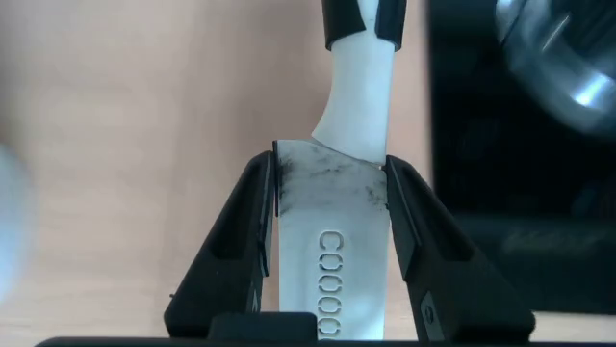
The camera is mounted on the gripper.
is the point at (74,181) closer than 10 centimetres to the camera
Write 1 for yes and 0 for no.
0

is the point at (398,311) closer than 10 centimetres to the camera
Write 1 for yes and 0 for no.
0

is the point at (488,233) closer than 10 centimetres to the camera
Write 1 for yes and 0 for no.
0

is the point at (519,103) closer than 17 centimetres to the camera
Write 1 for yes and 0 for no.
0

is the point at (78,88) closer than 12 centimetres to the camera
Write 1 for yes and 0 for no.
0

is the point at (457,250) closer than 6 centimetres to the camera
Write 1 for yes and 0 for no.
0

